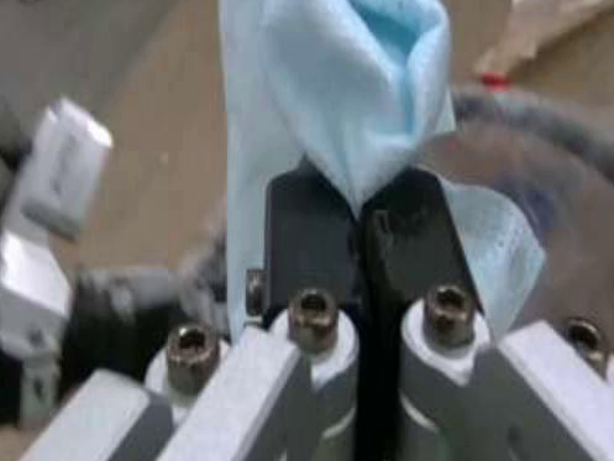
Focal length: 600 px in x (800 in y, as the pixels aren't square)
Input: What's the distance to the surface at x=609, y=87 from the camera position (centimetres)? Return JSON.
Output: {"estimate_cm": 80.3}
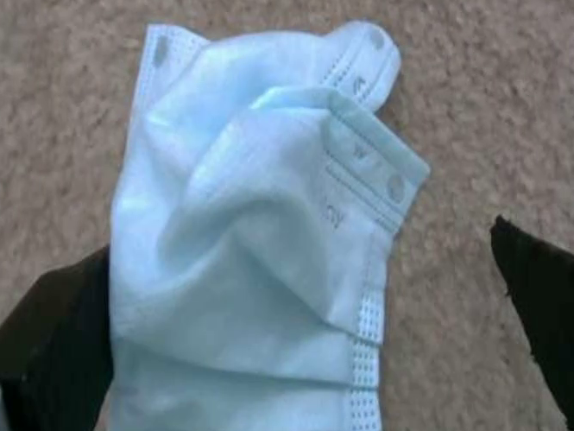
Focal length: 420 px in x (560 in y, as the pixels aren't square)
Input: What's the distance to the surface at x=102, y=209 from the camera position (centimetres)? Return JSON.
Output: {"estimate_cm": 14.6}
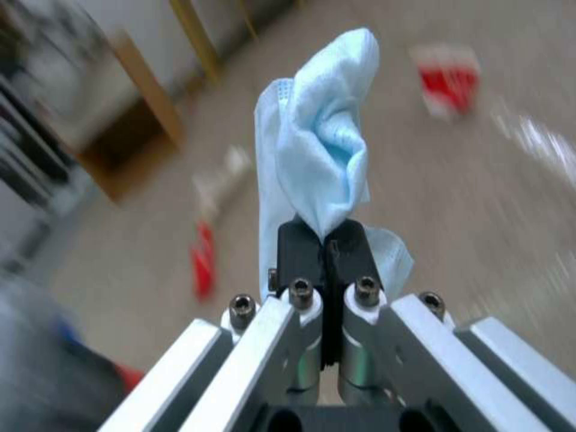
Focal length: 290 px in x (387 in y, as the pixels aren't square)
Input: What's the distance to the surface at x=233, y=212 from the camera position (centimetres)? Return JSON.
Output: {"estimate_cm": 92.9}
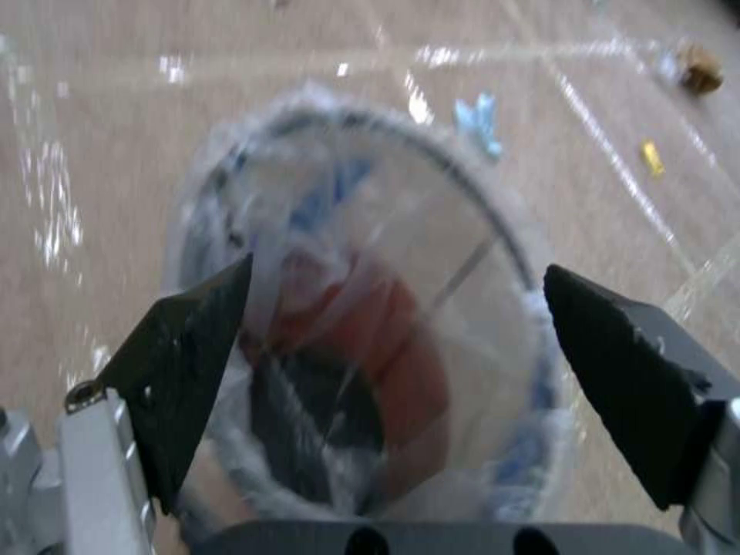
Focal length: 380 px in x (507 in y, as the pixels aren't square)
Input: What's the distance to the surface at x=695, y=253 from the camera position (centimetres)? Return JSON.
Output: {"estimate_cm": 93.1}
